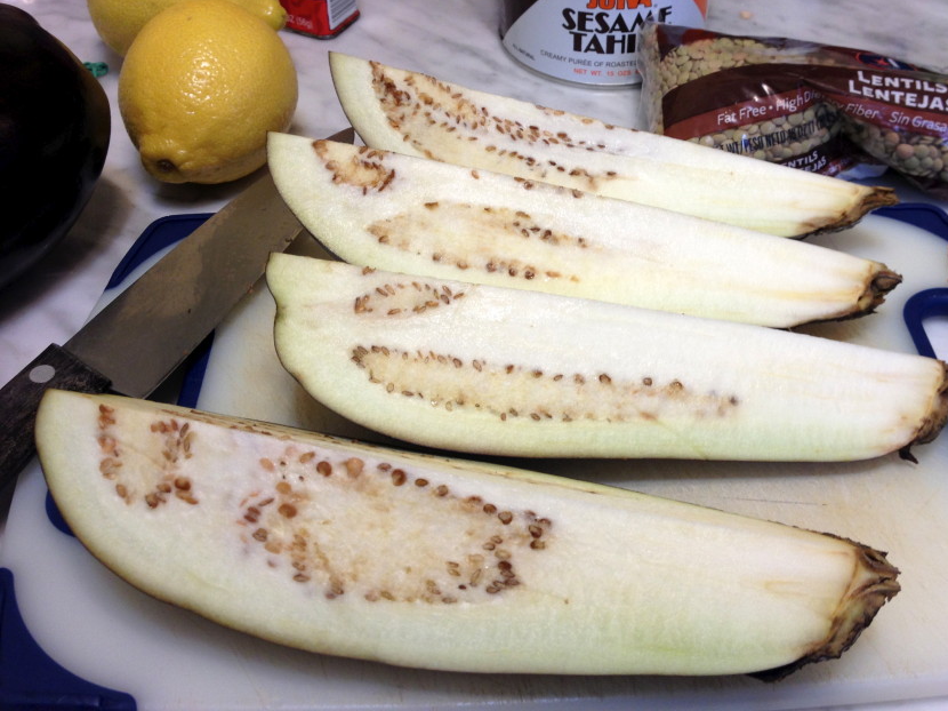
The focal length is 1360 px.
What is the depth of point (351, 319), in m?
0.371
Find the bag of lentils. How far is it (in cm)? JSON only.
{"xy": [915, 119], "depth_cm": 47.0}
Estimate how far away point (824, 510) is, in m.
0.376
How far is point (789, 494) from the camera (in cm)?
37.8
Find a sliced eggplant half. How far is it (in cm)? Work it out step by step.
Position in the image: (440, 554)
Edge pixels: (48, 484), (867, 618)
Apparent size = sqrt((867 - 48)**2 + (618 - 484)**2) = 830 px
True size ~ 20.4 cm
Distance from the camera = focal length * true size / apparent size = 1360 * 20.4 / 830 = 33.4 cm
